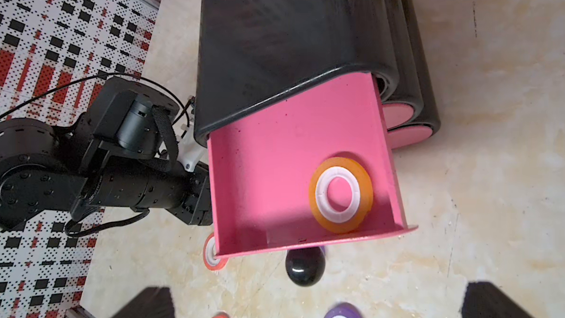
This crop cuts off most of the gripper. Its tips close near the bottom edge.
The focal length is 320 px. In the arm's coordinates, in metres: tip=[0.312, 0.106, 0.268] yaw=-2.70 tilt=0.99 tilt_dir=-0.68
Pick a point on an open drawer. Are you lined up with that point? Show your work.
Open drawer: pixel (278, 144)
Spot straight below the gripper: (470, 285)
Gap right in the picture ≈ -0.126 m
Gap up in the picture ≈ 0.113 m
Picture right, in the arm's axes = (cos(yaw), sin(yaw)) = (cos(-2.70), sin(-2.70)) = (-0.904, -0.427)
Picture up, in the arm's axes = (-sin(yaw), cos(yaw)) = (0.427, -0.904)
Move = gap right * picture right + gap up * picture up = -0.126 * (-0.904, -0.427) + 0.113 * (0.427, -0.904) = (0.162, -0.048) m
New position = tip + move = (0.312, 0.106) + (0.162, -0.048) = (0.474, 0.058) m
Length of the move = sqrt(0.162^2 + (-0.048)^2) = 0.169 m
Lined up (within 0.02 m)? 0.169 >= 0.02, so no
